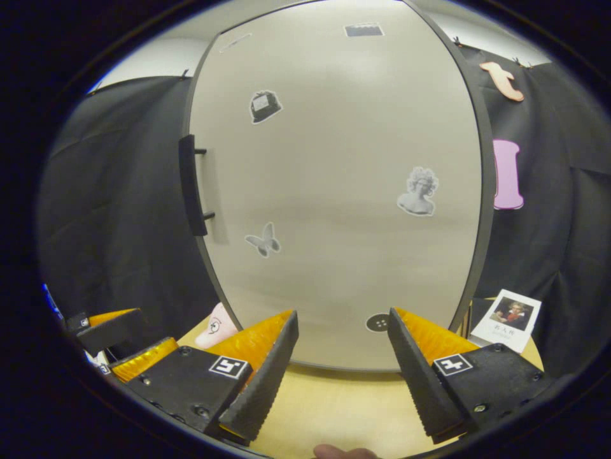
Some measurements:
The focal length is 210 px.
Tell me the distance from the viewpoint to the spot at (351, 116). Close to 144 millimetres.
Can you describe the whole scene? A wide fisheye view shows a pale, dark-framed door standing on a light wooden surface, decorated with grey stickers such as a butterfly and a classical bust. Black cloth hangs on both sides, with pink and peach shapes on the right-hand cloth. Black and orange gripper fingers reach in from the bottom, and a card with a small painting on it sits at the right.
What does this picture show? A two-jawed gripper with black and orange fingers faces a pale panel with a dark frame, a black handle and several grey picture stickers.
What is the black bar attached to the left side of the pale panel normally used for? Pulling the door open
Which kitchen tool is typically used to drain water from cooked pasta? A colander
Depth of the door seen at (342, 191) from the viewer? Close to 168 millimetres.
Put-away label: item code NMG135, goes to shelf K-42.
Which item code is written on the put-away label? The item code on the label is NMG135.
Relative to the camera, is the spot at (382, 201) farther off than the handle seen at (191, 185)? (yes/no) no
